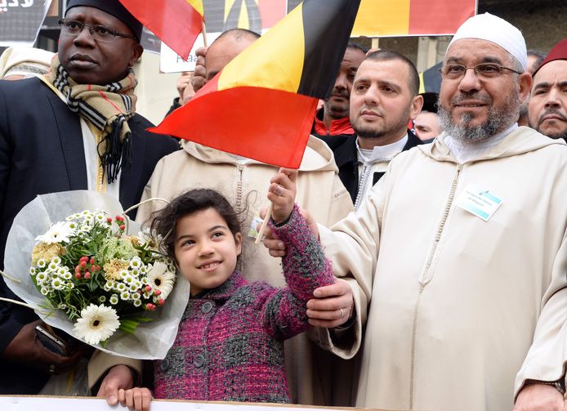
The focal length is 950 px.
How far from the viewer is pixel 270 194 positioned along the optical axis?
3.84 m

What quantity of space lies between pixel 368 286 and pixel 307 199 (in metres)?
0.58

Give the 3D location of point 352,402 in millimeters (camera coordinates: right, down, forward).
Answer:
(329, 939, 4520)

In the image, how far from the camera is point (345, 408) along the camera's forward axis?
355 cm

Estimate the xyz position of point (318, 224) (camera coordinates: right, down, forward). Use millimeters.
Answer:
(160, 87, 4367)

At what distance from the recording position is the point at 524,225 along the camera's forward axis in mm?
4094

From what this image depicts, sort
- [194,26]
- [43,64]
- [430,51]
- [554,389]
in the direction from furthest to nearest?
[430,51]
[43,64]
[194,26]
[554,389]

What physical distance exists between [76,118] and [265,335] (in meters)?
1.55

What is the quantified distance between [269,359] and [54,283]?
3.15ft

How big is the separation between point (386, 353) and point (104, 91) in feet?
6.30

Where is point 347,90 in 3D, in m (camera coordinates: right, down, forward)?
(0.44, -0.78, 6.45)

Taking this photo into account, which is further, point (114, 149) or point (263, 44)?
point (114, 149)

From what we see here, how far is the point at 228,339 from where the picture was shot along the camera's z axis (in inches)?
161

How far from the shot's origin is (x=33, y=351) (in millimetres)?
4219

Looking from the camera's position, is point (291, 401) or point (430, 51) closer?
point (291, 401)

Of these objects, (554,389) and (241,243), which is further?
(241,243)

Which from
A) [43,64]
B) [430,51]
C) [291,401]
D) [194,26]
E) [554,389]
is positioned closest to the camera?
[554,389]

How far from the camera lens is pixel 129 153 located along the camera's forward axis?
4785mm

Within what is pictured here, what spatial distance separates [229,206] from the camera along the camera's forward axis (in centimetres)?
442

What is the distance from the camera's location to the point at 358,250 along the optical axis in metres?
4.42

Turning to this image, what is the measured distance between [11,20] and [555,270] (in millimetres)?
6048

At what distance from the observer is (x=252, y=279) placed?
4543mm

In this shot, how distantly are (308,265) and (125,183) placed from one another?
1.34m
